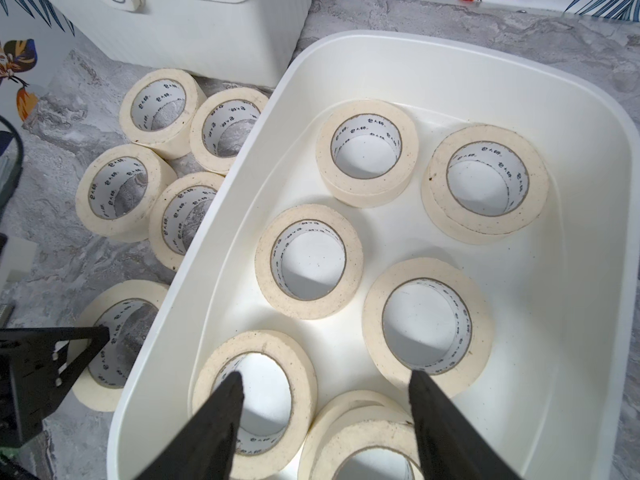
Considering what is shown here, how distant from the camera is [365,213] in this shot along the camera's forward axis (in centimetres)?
32.5

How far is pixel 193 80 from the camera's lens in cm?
38.1

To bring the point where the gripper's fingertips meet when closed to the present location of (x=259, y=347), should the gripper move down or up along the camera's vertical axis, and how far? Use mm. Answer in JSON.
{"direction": "down", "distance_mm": 49}

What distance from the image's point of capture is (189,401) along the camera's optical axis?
0.918 feet

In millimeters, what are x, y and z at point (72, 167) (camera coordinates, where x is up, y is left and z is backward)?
(98, 359, -401)

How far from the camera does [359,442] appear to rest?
8.02 inches

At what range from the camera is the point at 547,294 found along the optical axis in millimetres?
259

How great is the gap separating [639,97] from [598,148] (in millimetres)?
196

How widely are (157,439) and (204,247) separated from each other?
0.160m

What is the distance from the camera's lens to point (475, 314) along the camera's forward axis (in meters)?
0.245

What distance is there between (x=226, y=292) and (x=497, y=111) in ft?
1.171

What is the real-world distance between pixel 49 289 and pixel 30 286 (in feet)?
0.098

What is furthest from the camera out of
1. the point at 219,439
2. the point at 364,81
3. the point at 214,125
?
the point at 214,125

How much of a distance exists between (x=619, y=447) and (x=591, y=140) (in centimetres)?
26.2

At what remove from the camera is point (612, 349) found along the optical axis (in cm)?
18.2

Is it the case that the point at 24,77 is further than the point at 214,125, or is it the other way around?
the point at 24,77

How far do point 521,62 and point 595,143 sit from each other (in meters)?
0.098

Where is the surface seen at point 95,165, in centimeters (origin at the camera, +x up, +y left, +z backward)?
(9.4, 30.4, -37.3)

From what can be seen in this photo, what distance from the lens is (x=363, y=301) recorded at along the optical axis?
297mm

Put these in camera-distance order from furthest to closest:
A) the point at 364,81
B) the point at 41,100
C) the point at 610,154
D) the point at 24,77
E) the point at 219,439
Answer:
1. the point at 24,77
2. the point at 41,100
3. the point at 364,81
4. the point at 610,154
5. the point at 219,439

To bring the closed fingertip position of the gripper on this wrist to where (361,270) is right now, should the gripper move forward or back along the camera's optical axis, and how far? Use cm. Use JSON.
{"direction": "forward", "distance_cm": 17.5}

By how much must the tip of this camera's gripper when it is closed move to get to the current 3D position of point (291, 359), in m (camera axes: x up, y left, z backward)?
(-0.057, 0.031, -0.164)

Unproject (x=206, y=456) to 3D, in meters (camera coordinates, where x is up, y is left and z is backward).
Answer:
(-0.051, 0.029, -0.070)

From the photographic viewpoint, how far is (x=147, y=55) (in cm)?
39.4

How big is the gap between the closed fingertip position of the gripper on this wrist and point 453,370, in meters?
0.191

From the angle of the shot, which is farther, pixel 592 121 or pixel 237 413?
pixel 592 121
